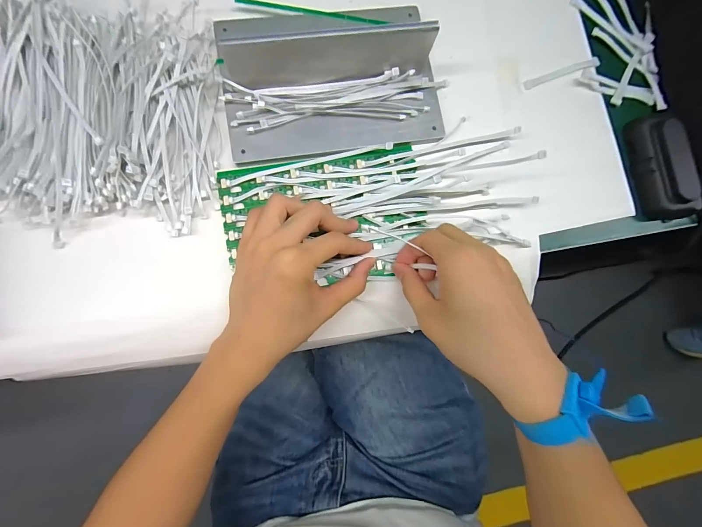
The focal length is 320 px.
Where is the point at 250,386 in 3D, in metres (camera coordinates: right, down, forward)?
(-0.081, 0.098, 0.256)

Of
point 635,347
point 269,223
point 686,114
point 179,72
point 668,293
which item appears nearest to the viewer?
point 269,223

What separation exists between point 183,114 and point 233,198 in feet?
0.290

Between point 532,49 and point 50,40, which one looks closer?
point 50,40

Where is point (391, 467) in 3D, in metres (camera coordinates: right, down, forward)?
(0.048, 0.242, 0.380)

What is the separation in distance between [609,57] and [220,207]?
427mm

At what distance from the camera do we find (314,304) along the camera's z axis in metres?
0.250

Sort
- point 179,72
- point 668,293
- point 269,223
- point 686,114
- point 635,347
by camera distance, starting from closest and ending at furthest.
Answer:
point 269,223
point 179,72
point 686,114
point 668,293
point 635,347

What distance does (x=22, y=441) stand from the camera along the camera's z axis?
4.334 feet

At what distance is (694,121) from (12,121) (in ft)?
2.009

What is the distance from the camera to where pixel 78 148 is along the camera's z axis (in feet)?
0.863

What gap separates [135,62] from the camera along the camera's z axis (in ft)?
0.933

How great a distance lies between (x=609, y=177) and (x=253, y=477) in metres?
0.519

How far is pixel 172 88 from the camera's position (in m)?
0.282

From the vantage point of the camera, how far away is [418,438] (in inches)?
14.67

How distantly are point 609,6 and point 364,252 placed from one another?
0.377m

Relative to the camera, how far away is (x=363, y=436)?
38.5 centimetres

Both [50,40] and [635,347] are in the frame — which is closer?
[50,40]

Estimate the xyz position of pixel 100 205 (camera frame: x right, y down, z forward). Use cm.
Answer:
(-20.9, -4.9, 26.7)

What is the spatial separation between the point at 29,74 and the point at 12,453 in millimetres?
1782

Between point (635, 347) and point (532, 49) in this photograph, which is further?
point (635, 347)

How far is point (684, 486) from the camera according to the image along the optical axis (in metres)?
1.010

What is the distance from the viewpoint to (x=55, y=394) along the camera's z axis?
137.6 centimetres
